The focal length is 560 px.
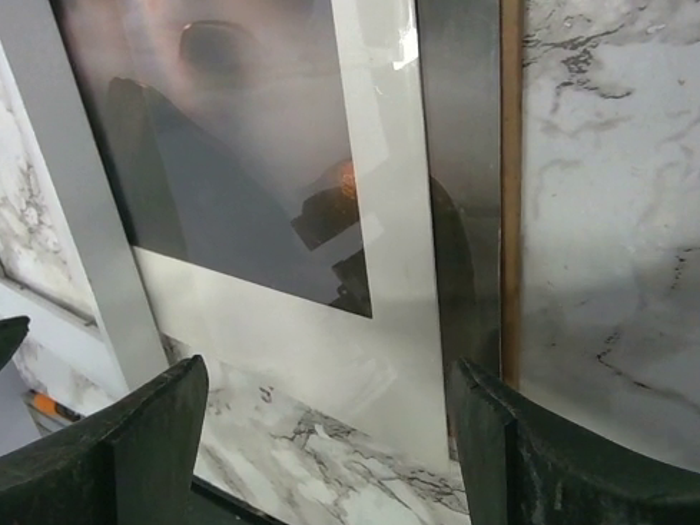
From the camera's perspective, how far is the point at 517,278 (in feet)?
0.454

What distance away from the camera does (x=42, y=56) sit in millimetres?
253

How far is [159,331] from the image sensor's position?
31.1 centimetres

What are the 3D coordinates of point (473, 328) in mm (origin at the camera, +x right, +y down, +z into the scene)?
(33, 18, 152)

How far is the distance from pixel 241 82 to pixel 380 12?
6.1cm

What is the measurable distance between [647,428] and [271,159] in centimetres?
13.2

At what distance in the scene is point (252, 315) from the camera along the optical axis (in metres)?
0.232

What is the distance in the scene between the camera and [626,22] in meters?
0.104

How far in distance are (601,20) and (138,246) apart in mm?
241

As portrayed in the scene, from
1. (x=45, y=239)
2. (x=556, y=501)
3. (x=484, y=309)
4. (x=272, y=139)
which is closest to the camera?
(x=556, y=501)

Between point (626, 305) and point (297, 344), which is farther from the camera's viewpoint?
point (297, 344)

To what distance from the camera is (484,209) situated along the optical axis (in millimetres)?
136

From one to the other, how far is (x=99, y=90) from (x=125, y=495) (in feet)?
0.685

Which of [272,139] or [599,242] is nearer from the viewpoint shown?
[599,242]

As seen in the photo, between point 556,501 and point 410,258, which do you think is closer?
point 556,501

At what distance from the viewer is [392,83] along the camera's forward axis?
14.2 cm

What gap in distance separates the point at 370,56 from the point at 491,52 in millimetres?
34

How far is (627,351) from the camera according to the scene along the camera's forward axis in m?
0.125

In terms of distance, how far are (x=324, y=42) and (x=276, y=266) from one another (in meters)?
0.084

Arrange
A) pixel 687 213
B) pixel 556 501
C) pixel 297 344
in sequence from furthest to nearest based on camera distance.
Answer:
pixel 297 344
pixel 687 213
pixel 556 501

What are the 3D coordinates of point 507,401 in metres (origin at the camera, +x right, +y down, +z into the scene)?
(0.030, 0.026, 0.105)

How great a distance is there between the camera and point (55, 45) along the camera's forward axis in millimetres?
255

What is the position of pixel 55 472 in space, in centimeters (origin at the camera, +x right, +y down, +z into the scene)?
(-4.0, 2.9, 7.4)
